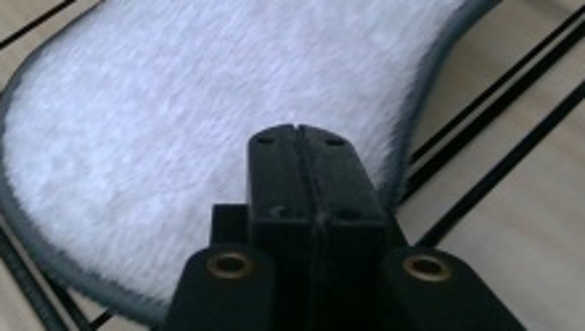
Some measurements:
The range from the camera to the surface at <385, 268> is 3in.
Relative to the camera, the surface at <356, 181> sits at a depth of 3in.
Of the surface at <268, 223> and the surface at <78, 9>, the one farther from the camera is the surface at <78, 9>.
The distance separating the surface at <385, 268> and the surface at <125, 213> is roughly 2in.
